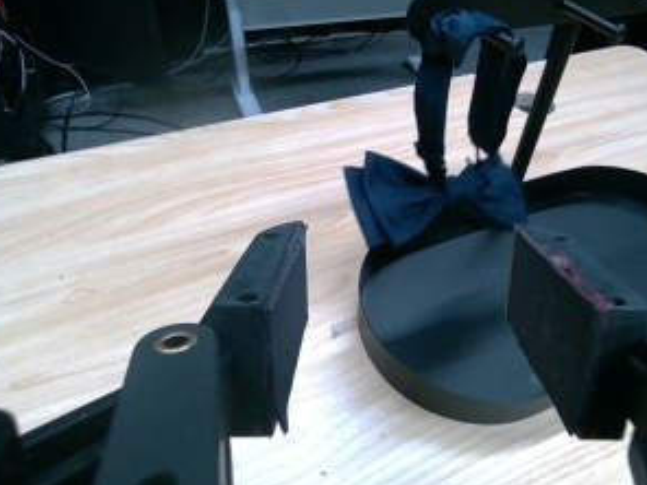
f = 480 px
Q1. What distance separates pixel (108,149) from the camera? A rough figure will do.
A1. 18 in

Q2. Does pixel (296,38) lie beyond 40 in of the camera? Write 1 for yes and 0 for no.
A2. 1

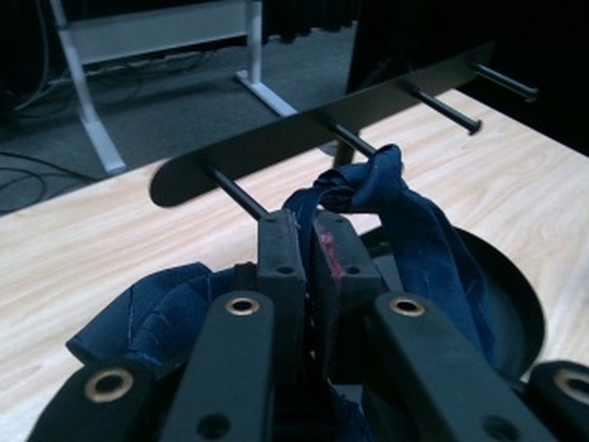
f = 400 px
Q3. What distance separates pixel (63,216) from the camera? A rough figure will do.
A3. 15 in

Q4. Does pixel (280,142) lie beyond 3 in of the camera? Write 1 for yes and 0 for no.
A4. 1

